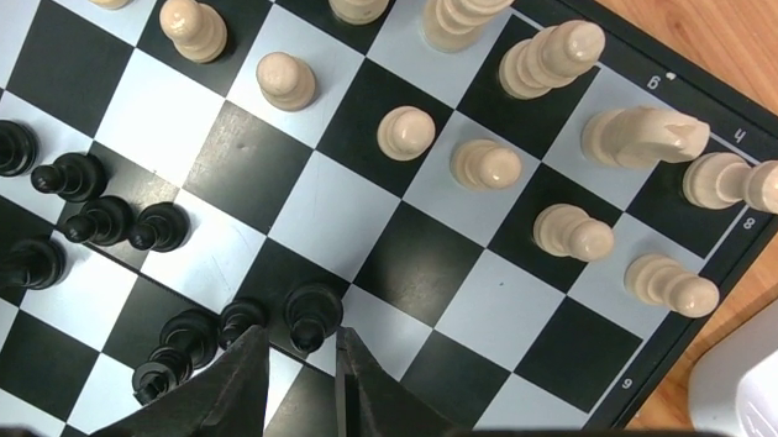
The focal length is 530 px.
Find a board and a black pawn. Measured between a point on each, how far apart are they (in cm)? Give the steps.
Board: pixel (506, 330), depth ≈ 17.7 cm
Black pawn: pixel (99, 227), depth ≈ 16.5 cm
Difference in the image plane ≈ 13.5 cm
Depth difference = 17.7 − 16.5 = 1.2 cm
Total distance = √(difference in the image plane² + depth difference²) = √(13.5² + 1.2²) = 13.6 cm
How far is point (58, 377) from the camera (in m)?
0.187
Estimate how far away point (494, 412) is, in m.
0.184
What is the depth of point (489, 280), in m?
0.173
